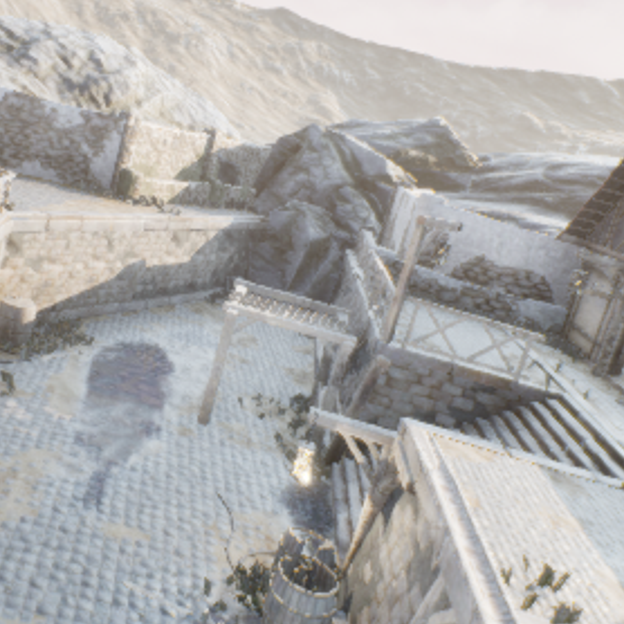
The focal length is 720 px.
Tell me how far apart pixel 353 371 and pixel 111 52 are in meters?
25.8

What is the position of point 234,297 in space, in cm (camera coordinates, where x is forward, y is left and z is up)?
(1782, 199, 41)

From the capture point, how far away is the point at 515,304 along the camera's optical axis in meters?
23.3

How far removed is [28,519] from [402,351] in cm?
879

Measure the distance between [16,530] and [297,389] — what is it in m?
11.5

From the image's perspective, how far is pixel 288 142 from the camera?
113 feet

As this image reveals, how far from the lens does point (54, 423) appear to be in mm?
15342

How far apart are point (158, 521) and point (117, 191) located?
16031 mm

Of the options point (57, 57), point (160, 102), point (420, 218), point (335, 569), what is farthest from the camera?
point (160, 102)

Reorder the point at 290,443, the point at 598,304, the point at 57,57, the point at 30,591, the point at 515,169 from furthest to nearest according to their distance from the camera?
the point at 515,169
the point at 57,57
the point at 598,304
the point at 290,443
the point at 30,591

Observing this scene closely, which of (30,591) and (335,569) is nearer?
(30,591)

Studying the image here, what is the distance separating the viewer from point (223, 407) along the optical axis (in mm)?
19102

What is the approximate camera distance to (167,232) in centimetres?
2500

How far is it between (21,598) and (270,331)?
17.6 meters

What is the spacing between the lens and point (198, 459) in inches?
629

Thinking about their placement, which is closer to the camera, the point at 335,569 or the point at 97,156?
the point at 335,569

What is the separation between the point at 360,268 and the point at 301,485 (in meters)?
11.5

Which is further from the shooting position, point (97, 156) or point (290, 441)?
point (97, 156)

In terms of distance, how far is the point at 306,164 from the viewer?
32.4 m

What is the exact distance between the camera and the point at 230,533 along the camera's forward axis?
538 inches

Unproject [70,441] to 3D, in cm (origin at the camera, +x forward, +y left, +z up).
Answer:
(1485, 512, -269)

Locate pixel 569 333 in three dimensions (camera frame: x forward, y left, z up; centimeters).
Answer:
(2272, -733, -49)

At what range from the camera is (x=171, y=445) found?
16.1 m
